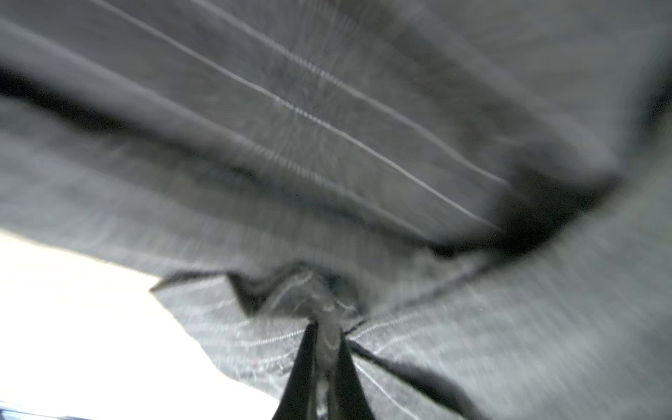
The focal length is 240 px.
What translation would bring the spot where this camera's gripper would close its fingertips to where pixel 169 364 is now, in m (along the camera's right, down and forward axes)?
(-0.102, 0.050, 0.063)

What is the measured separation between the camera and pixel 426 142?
68 millimetres

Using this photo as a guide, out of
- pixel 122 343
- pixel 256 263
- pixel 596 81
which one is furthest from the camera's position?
pixel 122 343

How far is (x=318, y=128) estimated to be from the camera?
0.236ft

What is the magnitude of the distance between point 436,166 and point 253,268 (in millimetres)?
73

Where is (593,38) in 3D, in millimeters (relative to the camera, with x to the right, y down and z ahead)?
(61, -35, 53)

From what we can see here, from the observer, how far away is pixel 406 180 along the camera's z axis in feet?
0.249

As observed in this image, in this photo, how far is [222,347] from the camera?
11.2cm

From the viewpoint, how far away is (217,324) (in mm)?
104

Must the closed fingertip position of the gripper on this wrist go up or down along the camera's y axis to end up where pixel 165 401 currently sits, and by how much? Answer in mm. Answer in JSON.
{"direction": "down", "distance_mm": 95}

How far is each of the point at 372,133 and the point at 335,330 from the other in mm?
68

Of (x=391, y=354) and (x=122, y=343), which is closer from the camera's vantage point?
(x=391, y=354)

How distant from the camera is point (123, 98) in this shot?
0.065 m

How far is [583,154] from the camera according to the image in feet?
0.199

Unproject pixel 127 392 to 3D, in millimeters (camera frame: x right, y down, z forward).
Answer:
(-148, 134, 178)

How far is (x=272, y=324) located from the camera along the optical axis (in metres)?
0.098

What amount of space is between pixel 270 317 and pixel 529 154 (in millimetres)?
102

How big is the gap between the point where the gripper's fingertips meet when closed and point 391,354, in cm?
3.7

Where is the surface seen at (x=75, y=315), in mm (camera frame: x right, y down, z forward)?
(-139, 59, 131)

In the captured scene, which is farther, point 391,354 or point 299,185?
point 391,354

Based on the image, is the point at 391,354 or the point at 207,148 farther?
the point at 391,354

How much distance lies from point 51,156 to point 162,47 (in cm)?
4.5

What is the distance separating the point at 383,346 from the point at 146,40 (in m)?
0.130

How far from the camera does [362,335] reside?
4.00 inches

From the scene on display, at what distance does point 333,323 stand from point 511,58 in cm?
9.3

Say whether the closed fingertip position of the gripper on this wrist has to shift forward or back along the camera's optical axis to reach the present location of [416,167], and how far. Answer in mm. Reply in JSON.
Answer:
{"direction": "back", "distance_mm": 22}

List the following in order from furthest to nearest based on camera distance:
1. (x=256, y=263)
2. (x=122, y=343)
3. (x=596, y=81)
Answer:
(x=122, y=343), (x=256, y=263), (x=596, y=81)
